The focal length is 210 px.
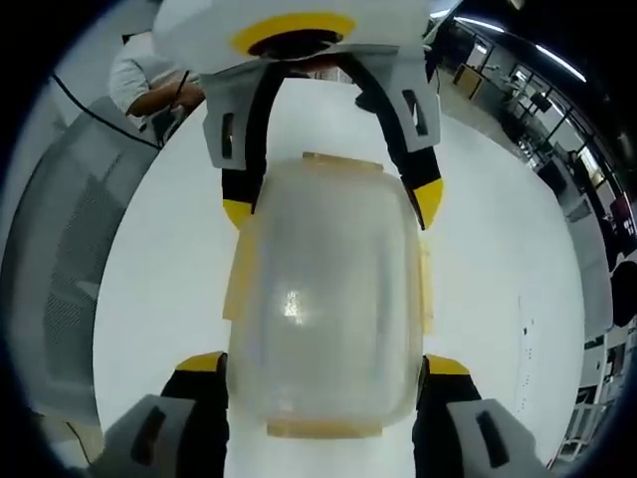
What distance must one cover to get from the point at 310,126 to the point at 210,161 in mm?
152

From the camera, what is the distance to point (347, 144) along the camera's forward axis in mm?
261

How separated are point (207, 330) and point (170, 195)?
6.76 inches

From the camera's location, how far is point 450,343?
17.4 cm

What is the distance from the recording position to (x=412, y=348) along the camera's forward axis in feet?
0.513

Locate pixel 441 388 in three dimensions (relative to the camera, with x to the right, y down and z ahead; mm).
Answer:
(51, 56, 63)

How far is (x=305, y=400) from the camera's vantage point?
133 millimetres

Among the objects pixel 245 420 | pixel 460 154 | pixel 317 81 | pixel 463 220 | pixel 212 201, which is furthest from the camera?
pixel 317 81

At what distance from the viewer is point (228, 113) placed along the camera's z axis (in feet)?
0.270

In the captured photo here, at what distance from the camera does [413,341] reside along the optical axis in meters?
0.159

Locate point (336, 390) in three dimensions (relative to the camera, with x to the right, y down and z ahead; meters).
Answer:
(0.013, 0.105, 0.138)

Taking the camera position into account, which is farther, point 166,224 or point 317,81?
point 317,81

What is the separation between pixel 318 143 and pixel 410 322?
0.242 metres

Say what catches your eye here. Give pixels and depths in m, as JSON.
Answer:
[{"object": "container", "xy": [323, 289], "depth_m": 0.168}]

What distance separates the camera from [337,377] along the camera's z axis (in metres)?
0.142

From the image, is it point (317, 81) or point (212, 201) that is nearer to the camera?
point (212, 201)

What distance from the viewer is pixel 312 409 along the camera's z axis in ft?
0.426

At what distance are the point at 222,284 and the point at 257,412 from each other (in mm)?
117
